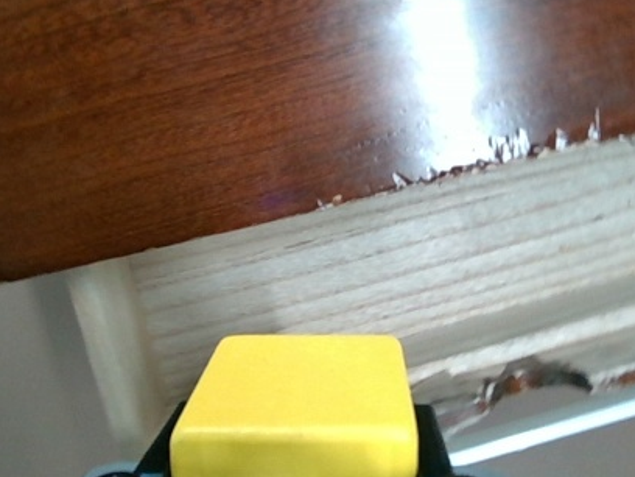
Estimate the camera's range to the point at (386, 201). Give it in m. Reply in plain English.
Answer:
The camera sees the point at (386, 201) at a depth of 0.283 meters.
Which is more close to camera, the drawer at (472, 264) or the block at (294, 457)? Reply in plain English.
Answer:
Depth-wise, of the drawer at (472, 264) and the block at (294, 457), the nearer is the block.
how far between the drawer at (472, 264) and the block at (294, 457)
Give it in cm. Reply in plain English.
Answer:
The straight-line distance between the drawer at (472, 264) and the block at (294, 457) is 18.5 centimeters.
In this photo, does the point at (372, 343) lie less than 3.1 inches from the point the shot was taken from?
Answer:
no
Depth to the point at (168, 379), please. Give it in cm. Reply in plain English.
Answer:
From the viewpoint of this photo, the point at (168, 379) is 28.7 centimeters away.
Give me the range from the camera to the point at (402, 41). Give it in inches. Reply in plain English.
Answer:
Seen from the camera, the point at (402, 41) lies at a depth of 7.4 inches.
